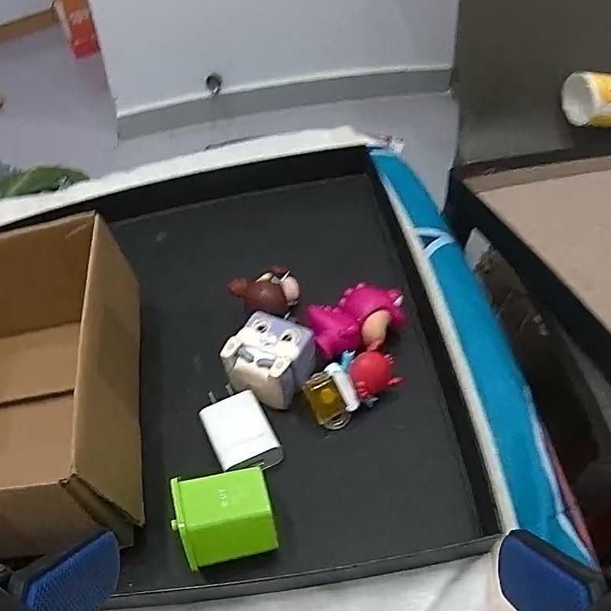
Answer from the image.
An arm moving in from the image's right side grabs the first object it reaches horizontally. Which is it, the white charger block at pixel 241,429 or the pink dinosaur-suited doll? The pink dinosaur-suited doll
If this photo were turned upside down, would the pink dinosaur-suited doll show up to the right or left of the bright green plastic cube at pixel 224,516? Left
